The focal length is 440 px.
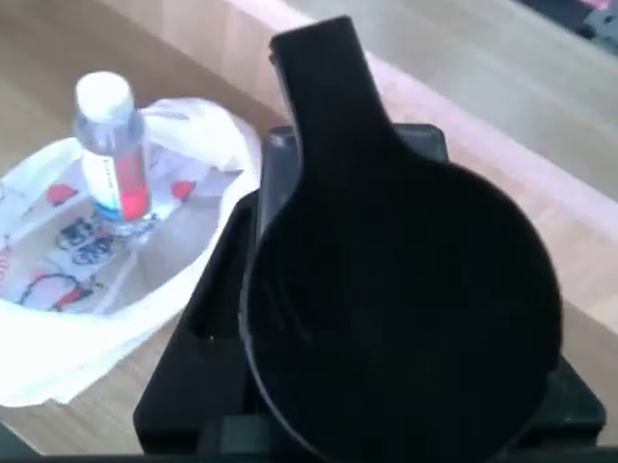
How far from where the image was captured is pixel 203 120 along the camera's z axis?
1.558 ft

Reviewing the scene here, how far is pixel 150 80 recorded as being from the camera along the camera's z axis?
57.5cm

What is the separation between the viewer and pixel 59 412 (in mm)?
367

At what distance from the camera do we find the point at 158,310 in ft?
1.329

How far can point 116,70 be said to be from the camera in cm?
56.8

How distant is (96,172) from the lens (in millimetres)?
396

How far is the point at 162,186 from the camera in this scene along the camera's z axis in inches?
19.08

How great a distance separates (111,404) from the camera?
382 mm

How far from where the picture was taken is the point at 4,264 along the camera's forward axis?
0.412 meters
